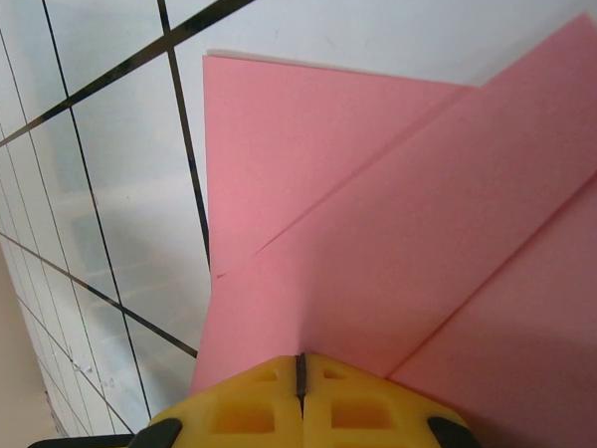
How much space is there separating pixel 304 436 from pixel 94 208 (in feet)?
0.549

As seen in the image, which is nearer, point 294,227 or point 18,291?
point 294,227

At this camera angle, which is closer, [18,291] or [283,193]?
[283,193]

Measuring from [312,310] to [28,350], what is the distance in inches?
28.50

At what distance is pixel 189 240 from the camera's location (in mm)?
122

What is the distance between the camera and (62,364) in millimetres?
414

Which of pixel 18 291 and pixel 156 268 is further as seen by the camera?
pixel 18 291

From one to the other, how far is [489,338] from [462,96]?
0.036 metres

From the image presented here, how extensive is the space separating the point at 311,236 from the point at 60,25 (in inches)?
5.85

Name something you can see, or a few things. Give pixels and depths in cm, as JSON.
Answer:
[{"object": "paper", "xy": [425, 236], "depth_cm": 6.3}]

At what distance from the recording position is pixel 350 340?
0.081m

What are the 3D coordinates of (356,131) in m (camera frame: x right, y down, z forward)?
(0.010, -0.016, 0.067)

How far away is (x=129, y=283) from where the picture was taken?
0.176 m

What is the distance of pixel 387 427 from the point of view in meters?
0.067

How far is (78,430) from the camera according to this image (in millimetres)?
461

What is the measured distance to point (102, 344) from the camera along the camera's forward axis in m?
0.248

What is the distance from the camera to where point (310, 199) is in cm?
7.9

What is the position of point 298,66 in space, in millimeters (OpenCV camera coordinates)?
(0, -29, 73)
